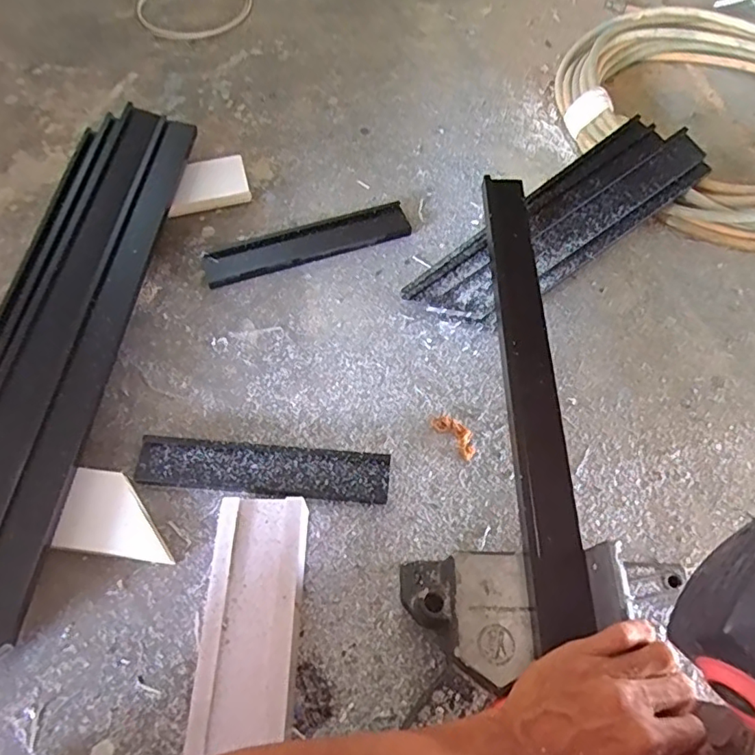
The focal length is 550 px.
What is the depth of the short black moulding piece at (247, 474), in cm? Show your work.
Edges: (137, 460), (388, 480)
Real size ≈ 25.4 cm
Size in pixels = sqrt((388 - 137)^2 + (480 - 460)^2) = 252 px
Depth = focal length * real size / size in pixels = 550 * 25.4 / 252 = 55.4 cm
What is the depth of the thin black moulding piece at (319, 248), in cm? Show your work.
Edges: (204, 271), (405, 218)
Real size ≈ 26.4 cm
Size in pixels = sqrt((405 - 204)^2 + (271 - 218)^2) = 208 px
Depth = focal length * real size / size in pixels = 550 * 26.4 / 208 = 69.8 cm
